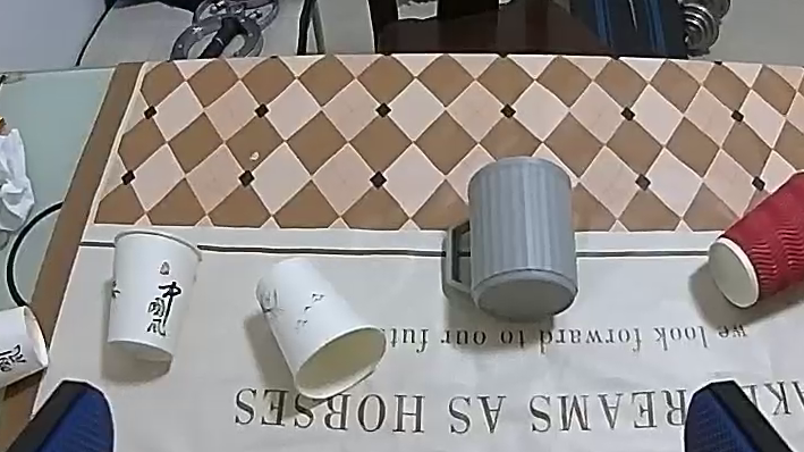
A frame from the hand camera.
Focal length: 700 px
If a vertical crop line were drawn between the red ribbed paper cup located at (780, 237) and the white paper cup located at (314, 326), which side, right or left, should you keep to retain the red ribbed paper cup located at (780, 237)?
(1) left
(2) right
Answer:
2
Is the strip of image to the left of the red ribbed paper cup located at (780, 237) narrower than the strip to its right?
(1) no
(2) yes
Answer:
1
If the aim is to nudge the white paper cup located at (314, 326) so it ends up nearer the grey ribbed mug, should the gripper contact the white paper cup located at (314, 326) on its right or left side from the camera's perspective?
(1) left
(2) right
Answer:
1
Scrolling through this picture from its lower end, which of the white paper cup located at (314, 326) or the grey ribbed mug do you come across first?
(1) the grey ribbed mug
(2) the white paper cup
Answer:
2
